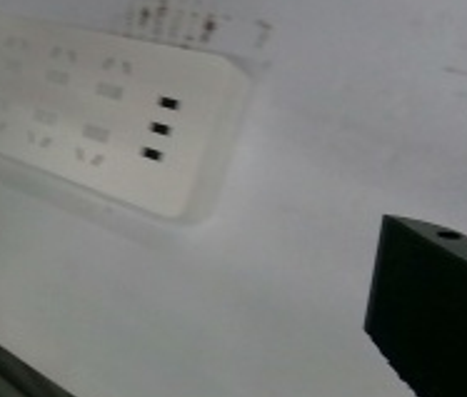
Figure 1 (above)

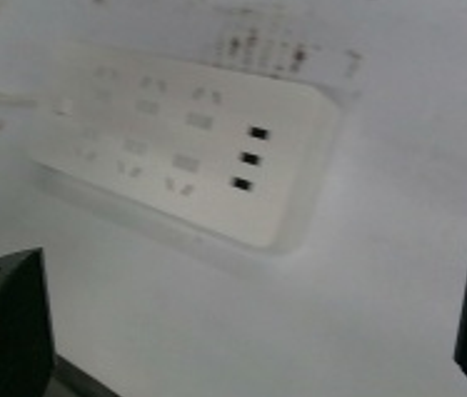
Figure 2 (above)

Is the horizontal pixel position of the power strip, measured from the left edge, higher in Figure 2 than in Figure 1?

yes

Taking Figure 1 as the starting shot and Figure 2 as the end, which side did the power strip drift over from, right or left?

left

